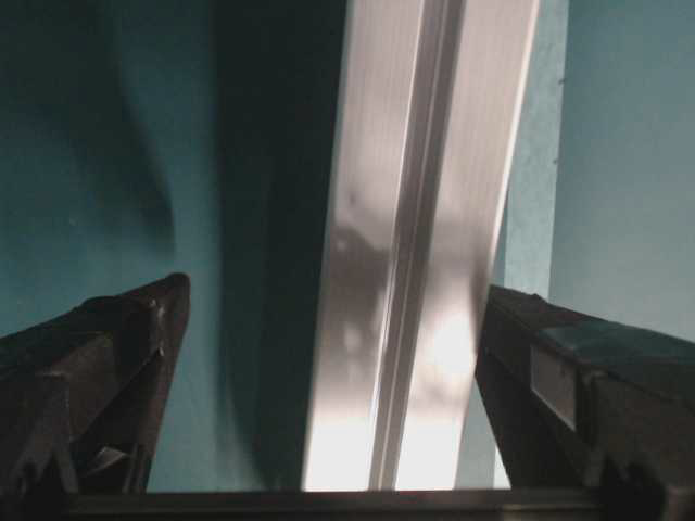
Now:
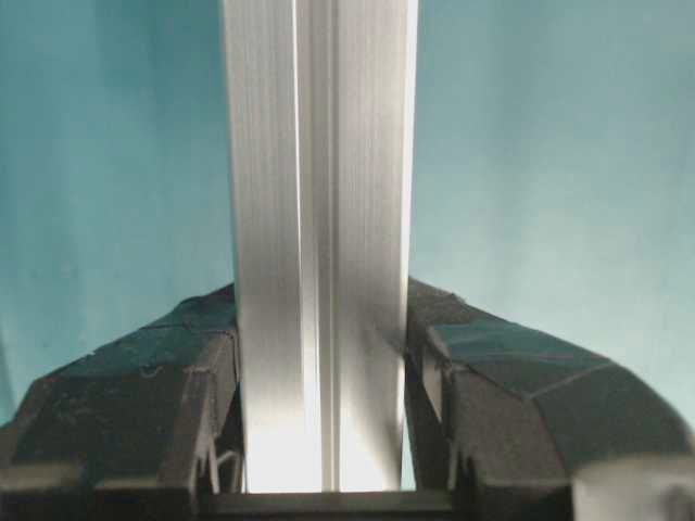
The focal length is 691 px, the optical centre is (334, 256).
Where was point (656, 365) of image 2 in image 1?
out of view
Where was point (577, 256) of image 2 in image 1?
out of view
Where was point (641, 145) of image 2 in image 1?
out of view
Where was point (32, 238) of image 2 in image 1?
out of view
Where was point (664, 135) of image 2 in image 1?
out of view
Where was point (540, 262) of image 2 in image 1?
out of view
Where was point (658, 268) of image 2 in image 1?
out of view
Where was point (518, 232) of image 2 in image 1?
out of view
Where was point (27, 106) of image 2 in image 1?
out of view
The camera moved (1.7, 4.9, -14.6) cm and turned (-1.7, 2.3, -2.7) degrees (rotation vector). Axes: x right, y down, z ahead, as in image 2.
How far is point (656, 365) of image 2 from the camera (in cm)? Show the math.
Same point in image 1: out of view, so can't triangulate
Estimated depth: about 35.4 cm
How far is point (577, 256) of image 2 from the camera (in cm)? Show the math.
Same point in image 1: out of view, so can't triangulate
Estimated depth: about 33.6 cm
